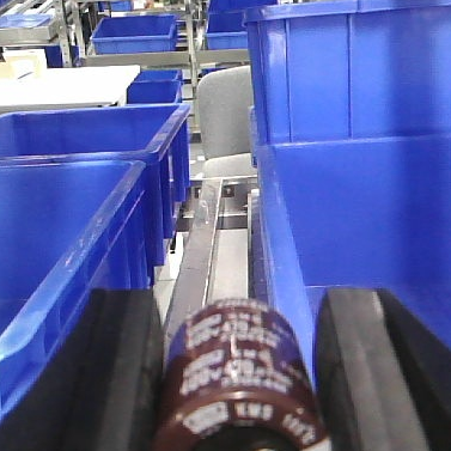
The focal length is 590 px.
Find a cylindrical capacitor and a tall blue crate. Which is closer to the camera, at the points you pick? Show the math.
Cylindrical capacitor: pixel (236, 383), depth: about 9.5 cm
Tall blue crate: pixel (406, 59), depth: about 60.8 cm
Comparison: 9.5 < 60.8
Closer to the camera: cylindrical capacitor
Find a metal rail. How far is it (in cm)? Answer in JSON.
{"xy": [214, 233], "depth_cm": 87.5}
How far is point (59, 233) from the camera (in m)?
0.642
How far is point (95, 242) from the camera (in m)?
0.396
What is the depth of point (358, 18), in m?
0.598
